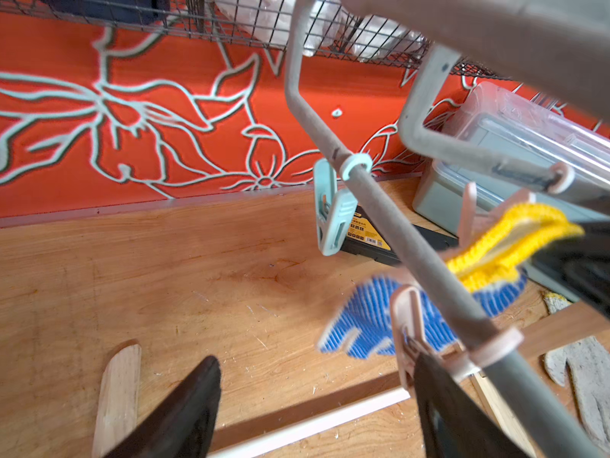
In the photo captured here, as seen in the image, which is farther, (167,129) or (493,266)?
(167,129)

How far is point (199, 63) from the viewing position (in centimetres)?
31.2

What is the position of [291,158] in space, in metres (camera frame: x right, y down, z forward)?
(-0.023, -0.122, 0.470)

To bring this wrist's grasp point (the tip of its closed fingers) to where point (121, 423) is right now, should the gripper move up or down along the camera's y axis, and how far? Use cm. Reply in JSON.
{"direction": "down", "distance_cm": 11.9}

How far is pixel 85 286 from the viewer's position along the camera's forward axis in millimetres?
317

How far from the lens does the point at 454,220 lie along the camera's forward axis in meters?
0.487

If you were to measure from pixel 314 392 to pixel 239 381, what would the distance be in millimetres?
87

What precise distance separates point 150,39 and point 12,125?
0.576 ft

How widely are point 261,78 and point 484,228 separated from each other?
0.339 metres

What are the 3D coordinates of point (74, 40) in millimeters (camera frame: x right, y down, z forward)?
(-228, -176, 259)

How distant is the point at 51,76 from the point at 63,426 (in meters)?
0.320

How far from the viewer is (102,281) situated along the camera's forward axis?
1.063 feet

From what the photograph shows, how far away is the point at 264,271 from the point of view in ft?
1.242

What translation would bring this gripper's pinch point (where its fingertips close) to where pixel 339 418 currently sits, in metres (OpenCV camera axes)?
(0.036, 0.152, 0.197)

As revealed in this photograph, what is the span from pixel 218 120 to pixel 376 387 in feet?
1.302

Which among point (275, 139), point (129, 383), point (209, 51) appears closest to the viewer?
point (129, 383)

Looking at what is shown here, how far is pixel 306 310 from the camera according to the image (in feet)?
1.177

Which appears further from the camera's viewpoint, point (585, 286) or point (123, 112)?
point (123, 112)

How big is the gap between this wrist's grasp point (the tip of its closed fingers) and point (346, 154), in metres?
0.082

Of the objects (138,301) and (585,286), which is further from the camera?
(138,301)

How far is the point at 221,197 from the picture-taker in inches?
17.84

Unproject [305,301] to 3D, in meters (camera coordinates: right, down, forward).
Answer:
(0.002, 0.096, 0.366)

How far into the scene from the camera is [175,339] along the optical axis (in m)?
0.306

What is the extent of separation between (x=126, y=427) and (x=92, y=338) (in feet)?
0.319

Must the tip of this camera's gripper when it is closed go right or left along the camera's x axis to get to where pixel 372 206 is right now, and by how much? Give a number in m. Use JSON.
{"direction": "right", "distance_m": 0.023}

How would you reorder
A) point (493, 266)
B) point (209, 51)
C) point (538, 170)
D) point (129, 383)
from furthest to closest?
point (209, 51) → point (129, 383) → point (538, 170) → point (493, 266)

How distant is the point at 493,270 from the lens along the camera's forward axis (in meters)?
0.100
